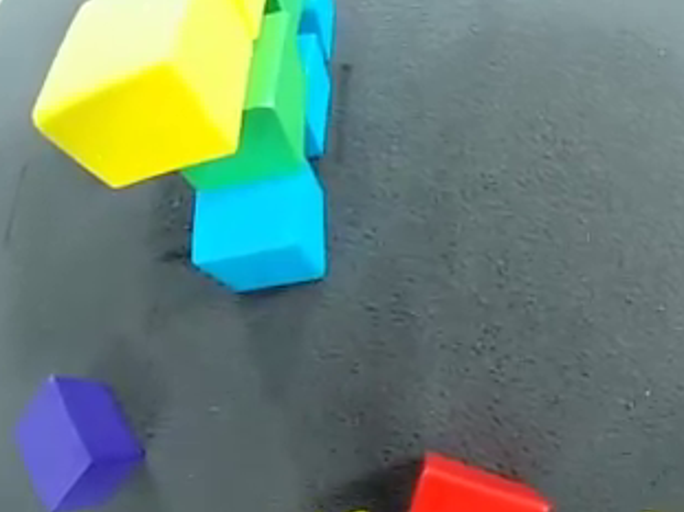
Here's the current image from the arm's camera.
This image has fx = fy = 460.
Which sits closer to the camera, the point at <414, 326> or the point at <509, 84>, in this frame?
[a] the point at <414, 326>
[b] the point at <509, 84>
[a] the point at <414, 326>
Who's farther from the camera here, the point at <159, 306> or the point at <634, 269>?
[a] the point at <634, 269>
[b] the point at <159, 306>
[b] the point at <159, 306>
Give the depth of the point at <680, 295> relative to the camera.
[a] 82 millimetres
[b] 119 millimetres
[b] 119 millimetres
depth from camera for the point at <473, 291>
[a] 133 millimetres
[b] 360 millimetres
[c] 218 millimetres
[a] 133 millimetres
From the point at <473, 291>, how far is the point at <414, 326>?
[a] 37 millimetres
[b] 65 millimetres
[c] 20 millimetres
[c] 20 millimetres
